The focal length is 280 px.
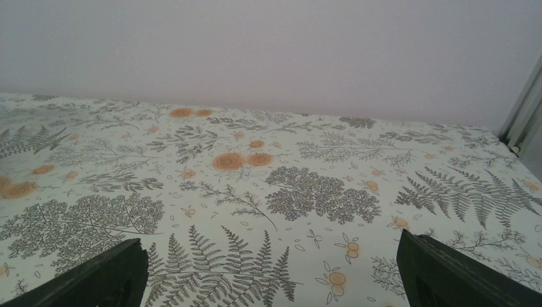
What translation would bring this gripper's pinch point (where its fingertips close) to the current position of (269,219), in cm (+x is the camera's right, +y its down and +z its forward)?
(-0.5, 3.0, 17.9)

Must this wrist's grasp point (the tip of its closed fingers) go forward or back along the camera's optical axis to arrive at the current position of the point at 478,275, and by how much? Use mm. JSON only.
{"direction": "back", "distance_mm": 31}

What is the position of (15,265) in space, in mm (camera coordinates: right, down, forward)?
(-219, 93, 232)

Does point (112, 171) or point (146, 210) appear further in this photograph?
point (112, 171)

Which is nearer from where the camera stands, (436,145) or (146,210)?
(146,210)

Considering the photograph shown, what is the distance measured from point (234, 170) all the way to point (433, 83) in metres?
0.33

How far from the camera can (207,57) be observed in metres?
0.46

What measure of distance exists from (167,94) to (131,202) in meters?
0.28

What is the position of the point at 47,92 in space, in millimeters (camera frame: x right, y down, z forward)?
(-462, -131, 558)

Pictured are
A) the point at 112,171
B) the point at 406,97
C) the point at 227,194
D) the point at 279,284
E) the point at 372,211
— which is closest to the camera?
the point at 279,284

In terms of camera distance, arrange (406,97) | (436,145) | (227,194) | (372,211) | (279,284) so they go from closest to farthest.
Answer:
(279,284), (372,211), (227,194), (436,145), (406,97)

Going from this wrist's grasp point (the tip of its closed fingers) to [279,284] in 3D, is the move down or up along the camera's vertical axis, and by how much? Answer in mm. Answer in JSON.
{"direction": "down", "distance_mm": 68}

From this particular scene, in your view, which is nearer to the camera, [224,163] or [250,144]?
[224,163]

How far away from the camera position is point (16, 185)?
0.32 meters

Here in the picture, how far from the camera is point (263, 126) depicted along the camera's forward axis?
43.9 centimetres

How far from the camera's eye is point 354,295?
0.21 meters

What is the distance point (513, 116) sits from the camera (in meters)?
0.42

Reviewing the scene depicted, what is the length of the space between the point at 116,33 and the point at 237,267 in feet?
1.47

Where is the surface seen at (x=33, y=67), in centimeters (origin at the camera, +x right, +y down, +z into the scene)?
(-46.6, -17.3, 53.1)

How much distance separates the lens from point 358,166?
1.141 feet

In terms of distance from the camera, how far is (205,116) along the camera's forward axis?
469 millimetres

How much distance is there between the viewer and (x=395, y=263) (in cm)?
23.2

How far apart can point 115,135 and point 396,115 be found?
1.488 feet

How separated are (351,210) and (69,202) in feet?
0.99

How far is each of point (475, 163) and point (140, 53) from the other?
541 millimetres

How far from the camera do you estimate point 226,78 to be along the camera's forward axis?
18.70 inches

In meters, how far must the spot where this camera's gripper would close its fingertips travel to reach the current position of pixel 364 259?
0.17
